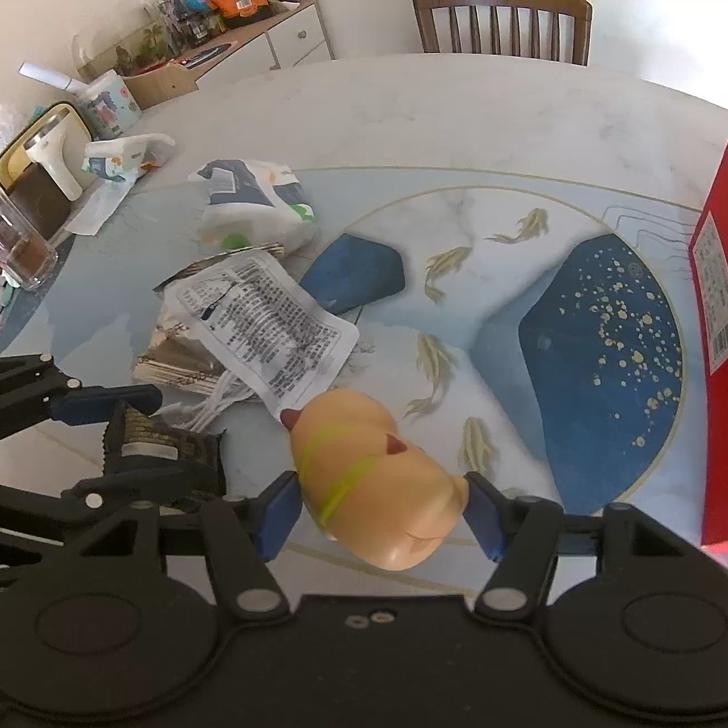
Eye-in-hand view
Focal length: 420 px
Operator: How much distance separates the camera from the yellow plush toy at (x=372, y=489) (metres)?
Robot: In this image, the depth of the yellow plush toy at (x=372, y=489) is roughly 0.117 metres.
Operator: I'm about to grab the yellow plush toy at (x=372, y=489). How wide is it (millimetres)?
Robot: The yellow plush toy at (x=372, y=489) has a width of 37 millimetres.
